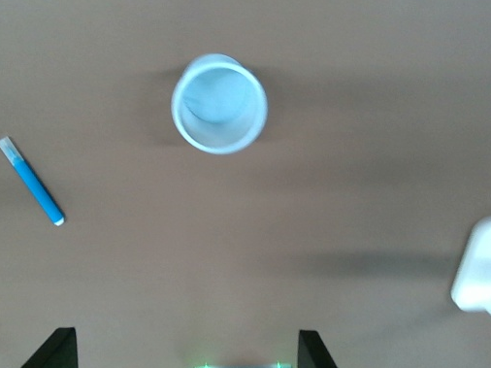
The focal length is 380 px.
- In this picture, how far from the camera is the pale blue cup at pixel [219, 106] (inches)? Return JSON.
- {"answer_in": 18.0}
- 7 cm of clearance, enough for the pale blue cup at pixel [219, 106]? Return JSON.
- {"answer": false}
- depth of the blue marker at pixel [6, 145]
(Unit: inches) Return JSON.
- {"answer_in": 18.5}
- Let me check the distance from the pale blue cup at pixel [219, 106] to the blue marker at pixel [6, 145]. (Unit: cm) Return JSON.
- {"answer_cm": 27.3}
